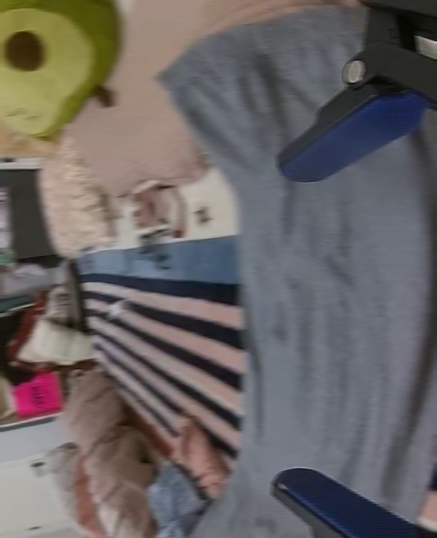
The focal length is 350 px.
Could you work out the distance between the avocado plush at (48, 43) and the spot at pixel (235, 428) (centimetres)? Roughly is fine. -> Estimated: 70 centimeters.
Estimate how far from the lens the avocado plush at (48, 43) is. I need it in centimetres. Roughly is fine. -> It's 43 centimeters away.
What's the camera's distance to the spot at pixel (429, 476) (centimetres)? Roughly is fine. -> Depth: 22 centimeters.
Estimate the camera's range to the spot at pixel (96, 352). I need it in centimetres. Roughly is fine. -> That's 130 centimeters.
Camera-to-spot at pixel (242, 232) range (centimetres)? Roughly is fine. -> Looks like 44 centimeters.
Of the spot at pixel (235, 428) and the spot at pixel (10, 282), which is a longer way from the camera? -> That's the spot at pixel (10, 282).
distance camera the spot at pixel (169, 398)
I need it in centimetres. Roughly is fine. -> Depth: 73 centimeters.
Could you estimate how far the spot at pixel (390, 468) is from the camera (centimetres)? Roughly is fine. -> It's roughly 24 centimeters from the lens.
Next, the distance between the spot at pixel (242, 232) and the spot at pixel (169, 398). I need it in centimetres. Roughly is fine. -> Best guess: 47 centimeters.
